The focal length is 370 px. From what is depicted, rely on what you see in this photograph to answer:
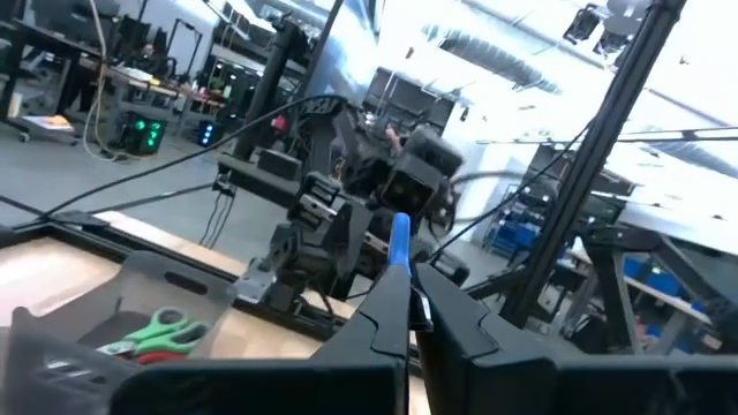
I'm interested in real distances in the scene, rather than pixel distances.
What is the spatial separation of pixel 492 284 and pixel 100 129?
177.61 inches

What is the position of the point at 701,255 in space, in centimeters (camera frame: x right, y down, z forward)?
(397.4, 53.4, 445.4)

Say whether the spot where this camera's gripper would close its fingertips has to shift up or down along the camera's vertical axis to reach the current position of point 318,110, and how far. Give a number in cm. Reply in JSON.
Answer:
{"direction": "up", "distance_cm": 18.9}

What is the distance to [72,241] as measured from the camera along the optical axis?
0.559 meters

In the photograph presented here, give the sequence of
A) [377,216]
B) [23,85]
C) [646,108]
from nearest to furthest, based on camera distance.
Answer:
[377,216], [23,85], [646,108]

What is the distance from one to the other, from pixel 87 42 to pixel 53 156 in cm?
129.6

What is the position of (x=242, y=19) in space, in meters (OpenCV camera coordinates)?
(-1.696, -2.519, 4.858)

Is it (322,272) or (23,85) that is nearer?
(322,272)

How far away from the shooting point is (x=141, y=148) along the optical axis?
13.825 feet

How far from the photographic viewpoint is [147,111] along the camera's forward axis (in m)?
4.186

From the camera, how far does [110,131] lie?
3.911m

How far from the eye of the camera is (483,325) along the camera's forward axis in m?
0.068

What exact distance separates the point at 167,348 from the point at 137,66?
4.953 m

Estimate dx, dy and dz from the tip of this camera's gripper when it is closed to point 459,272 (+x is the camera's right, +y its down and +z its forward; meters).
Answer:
(0.075, 0.041, 0.256)

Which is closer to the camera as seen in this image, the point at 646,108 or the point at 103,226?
the point at 103,226

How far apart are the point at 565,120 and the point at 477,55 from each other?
56.91 inches

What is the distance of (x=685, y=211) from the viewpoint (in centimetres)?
464.0

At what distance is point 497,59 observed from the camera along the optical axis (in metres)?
4.406

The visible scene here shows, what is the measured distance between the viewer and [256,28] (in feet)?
16.092

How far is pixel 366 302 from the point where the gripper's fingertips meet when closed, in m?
0.032

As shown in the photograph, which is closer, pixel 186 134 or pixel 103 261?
pixel 103 261

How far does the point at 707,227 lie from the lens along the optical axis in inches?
174.88

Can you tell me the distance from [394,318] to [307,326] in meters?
0.558

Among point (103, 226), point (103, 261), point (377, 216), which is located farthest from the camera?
point (103, 226)

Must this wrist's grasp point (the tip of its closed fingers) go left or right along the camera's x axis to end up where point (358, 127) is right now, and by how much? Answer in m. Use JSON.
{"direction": "left", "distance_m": 0.030}

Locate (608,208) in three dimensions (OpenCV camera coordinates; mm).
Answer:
(3301, -42, 5180)

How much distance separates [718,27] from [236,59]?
5.008m
